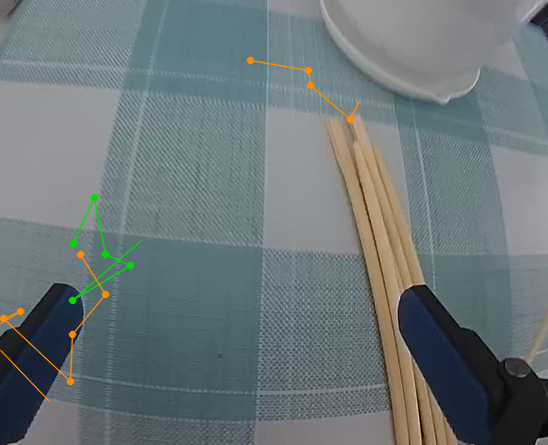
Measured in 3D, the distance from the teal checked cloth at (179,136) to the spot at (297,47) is 88 mm.
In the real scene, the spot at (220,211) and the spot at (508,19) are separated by 162 mm, point to point.
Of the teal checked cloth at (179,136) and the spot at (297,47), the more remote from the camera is the spot at (297,47).
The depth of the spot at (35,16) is 159 mm.
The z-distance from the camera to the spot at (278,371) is 148 mm.
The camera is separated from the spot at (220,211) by 160 mm.
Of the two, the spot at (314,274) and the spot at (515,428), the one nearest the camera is the spot at (515,428).
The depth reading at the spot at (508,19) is 127 mm.
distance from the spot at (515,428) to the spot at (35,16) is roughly 265 mm
